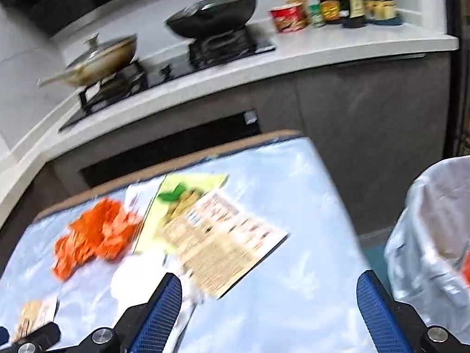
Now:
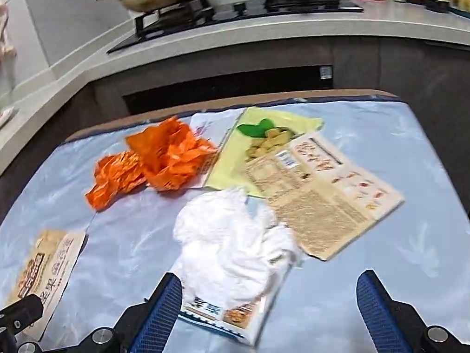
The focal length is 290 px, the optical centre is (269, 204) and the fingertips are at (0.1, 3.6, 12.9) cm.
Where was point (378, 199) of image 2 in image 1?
[264, 239]
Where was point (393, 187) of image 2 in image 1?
[278, 226]
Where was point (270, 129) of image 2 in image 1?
[183, 193]
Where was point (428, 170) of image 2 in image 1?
[316, 201]
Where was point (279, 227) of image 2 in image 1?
[187, 276]
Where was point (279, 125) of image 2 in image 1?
[190, 187]
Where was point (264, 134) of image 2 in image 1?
[178, 198]
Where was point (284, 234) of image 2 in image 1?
[190, 281]
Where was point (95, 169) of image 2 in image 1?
[55, 248]
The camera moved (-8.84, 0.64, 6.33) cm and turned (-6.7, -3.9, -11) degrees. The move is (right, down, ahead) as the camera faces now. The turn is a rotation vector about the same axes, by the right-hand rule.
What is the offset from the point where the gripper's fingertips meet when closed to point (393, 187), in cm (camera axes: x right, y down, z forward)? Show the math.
In image 1: (278, 226)
Lens distortion: too large to triangulate
Depth by eye ~ 26.8 cm
Right of the camera ~ 12.3 cm
Down from the camera ~ -1.6 cm
From the fingertips = (right, down, depth) - fingertips = (12.3, -1.6, 26.8) - (0.1, 3.6, 12.9) = (12.2, -5.2, 13.9) cm
Between the fingers? no
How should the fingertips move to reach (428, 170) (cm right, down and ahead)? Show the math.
In image 1: (316, 201)
Lens distortion: too large to triangulate
Depth by eye ~ 27.8 cm
Right of the camera ~ 17.2 cm
Down from the camera ~ -3.7 cm
From the fingertips = (right, down, depth) - fingertips = (17.2, -3.7, 27.8) - (0.1, 3.6, 12.9) = (17.1, -7.3, 14.9) cm
Between the fingers? no
